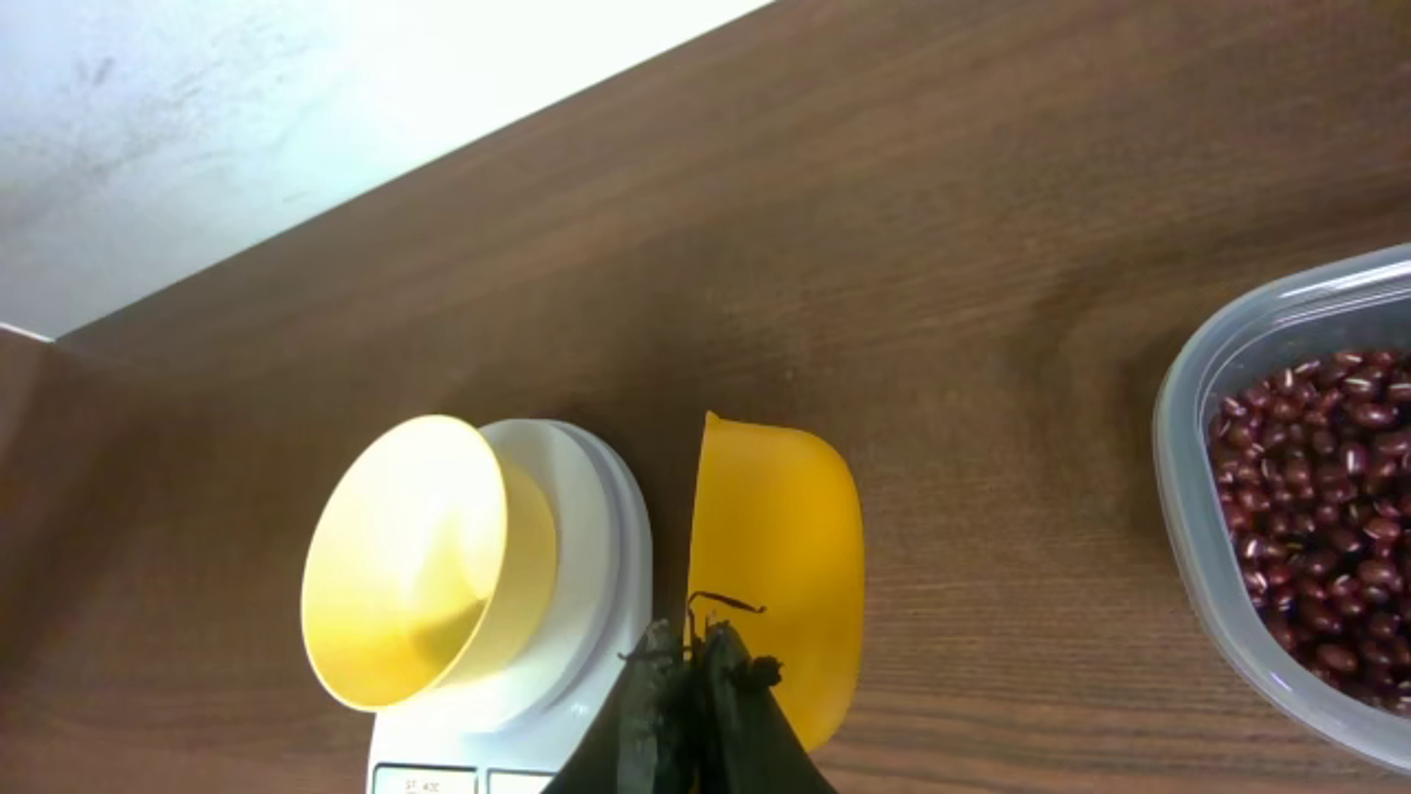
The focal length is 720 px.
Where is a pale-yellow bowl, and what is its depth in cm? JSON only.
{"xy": [433, 550], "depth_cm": 34.2}
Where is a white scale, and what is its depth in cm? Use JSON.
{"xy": [481, 739], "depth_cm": 31.3}
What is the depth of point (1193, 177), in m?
0.275
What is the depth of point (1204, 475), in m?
0.175
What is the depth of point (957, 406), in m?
0.288
